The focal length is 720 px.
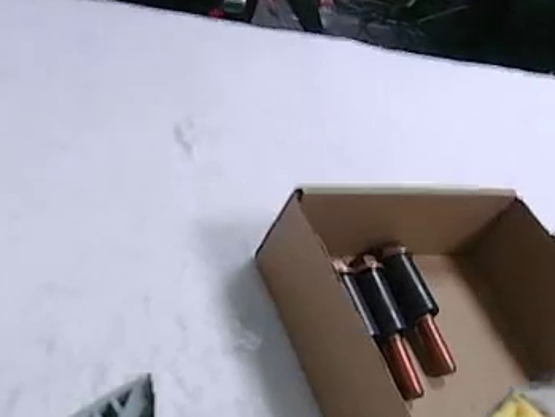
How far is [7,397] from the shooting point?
30.6 centimetres

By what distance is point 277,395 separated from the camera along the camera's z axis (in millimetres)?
366

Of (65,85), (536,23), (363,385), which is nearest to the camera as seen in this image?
(363,385)

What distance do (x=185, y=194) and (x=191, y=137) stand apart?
0.185ft

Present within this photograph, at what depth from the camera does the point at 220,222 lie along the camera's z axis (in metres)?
0.43

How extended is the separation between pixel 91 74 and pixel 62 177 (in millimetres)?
104

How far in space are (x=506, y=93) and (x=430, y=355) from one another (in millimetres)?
361

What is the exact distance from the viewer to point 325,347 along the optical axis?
366 millimetres

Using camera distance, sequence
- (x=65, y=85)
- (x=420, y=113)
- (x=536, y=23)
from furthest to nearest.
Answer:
(x=536, y=23)
(x=420, y=113)
(x=65, y=85)

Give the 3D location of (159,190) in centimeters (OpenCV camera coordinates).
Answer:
(-7.1, -1.1, 43.1)

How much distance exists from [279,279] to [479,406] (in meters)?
0.15

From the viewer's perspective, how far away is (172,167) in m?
0.45

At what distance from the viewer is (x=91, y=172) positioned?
1.381ft

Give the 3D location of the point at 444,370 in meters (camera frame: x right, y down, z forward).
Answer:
(0.099, 0.097, 0.438)

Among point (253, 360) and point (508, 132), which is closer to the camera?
point (253, 360)

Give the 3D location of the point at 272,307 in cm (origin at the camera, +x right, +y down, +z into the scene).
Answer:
(-0.3, 5.6, 40.7)

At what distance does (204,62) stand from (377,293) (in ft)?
0.73

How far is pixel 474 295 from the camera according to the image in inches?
19.97

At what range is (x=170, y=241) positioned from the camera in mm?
406

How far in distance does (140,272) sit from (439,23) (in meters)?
2.00

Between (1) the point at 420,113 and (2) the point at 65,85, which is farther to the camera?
(1) the point at 420,113

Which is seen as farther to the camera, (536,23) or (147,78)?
(536,23)

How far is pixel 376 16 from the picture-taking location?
228.4 cm
